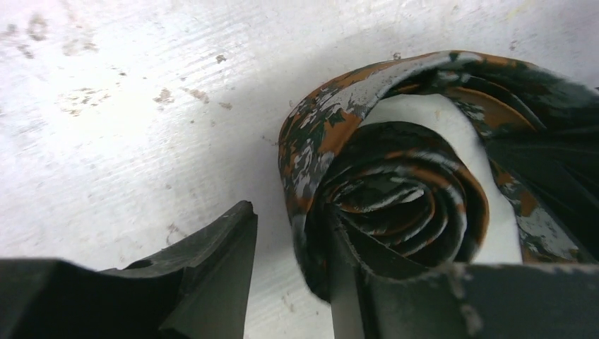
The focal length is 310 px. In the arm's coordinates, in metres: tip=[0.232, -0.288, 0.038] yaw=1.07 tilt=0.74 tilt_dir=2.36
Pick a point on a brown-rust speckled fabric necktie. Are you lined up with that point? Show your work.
Brown-rust speckled fabric necktie: pixel (377, 178)
Where the gripper would land, going straight down: (287, 207)
Error right in the image ≈ 0.043 m
Error up in the image ≈ 0.015 m
Image right, in the arm's axes = (cos(yaw), sin(yaw)) = (cos(1.07), sin(1.07)) = (0.480, 0.877)
Image up, in the arm's axes = (-sin(yaw), cos(yaw)) = (-0.877, 0.480)
Move = error right × image right + error up × image up = 0.043 × (0.480, 0.877) + 0.015 × (-0.877, 0.480) = (0.007, 0.045) m
New position = tip + move = (0.232, -0.288) + (0.007, 0.045) = (0.239, -0.243) m
Distance to move = √(0.007² + 0.045²) = 0.046 m
Lined up (within 0.02 m)? 0.046 ≥ 0.02, so no
